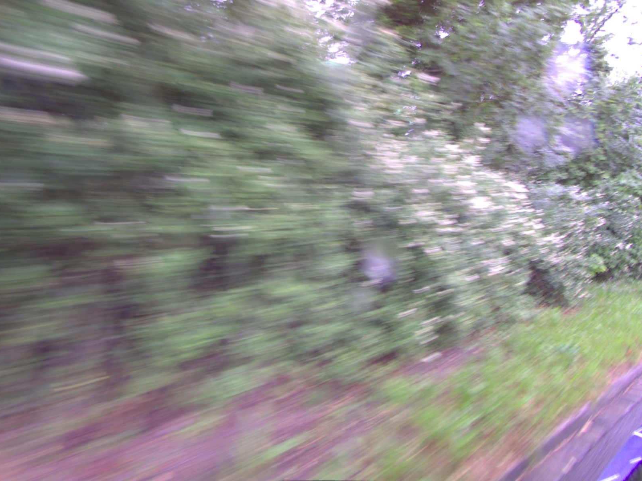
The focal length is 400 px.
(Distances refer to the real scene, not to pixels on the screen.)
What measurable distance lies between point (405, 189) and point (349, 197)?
2.10 ft

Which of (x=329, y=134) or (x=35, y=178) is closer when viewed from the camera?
(x=35, y=178)

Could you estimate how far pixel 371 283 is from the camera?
4.49m

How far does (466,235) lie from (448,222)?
0.42 m

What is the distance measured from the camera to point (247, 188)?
7.75ft

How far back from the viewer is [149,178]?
2.25 m

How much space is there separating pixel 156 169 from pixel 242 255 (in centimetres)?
70

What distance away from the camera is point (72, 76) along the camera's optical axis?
1949mm

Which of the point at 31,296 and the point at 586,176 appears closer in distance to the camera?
the point at 31,296

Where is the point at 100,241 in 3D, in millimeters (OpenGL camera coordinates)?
(-1136, -7, -2067)

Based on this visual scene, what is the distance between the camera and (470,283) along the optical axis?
4.18 meters

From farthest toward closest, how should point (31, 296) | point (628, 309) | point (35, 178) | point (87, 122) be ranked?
point (628, 309), point (31, 296), point (87, 122), point (35, 178)

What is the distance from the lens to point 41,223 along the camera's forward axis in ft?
7.19

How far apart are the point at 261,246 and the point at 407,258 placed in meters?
1.69

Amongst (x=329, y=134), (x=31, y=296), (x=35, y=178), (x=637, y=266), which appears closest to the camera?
(x=35, y=178)

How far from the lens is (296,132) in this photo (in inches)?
111

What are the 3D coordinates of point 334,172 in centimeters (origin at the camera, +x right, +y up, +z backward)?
(12, 59, -357)

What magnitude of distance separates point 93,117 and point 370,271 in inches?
93.9

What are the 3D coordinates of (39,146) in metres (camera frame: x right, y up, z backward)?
(-1.44, 0.47, -2.05)

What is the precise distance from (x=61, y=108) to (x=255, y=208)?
3.77 feet

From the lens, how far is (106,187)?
7.58ft

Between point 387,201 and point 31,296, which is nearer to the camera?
point 31,296

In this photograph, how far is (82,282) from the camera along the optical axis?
2083 millimetres
